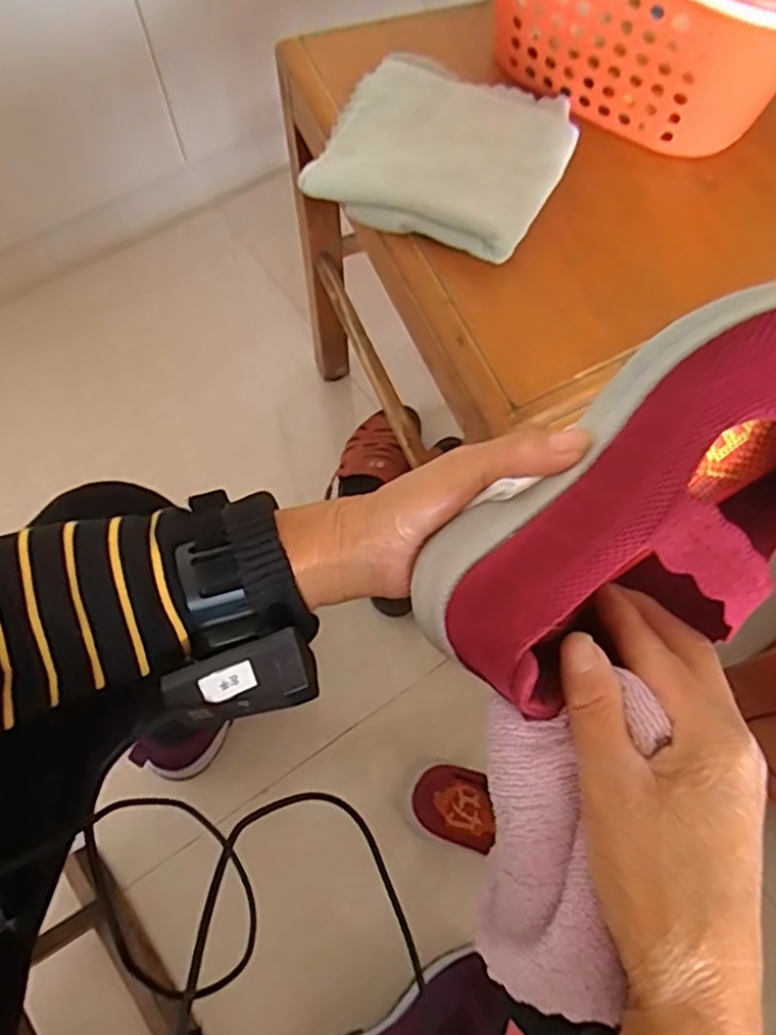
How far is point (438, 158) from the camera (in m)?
0.466
